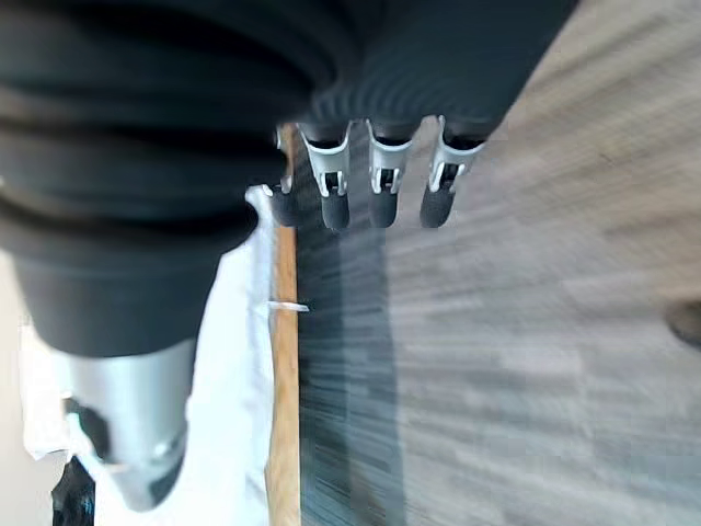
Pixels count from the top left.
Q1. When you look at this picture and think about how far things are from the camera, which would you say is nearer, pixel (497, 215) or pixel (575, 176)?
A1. Pixel (575, 176)

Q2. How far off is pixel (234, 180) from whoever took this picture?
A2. About 0.061m

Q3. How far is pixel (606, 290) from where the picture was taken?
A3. About 0.529m

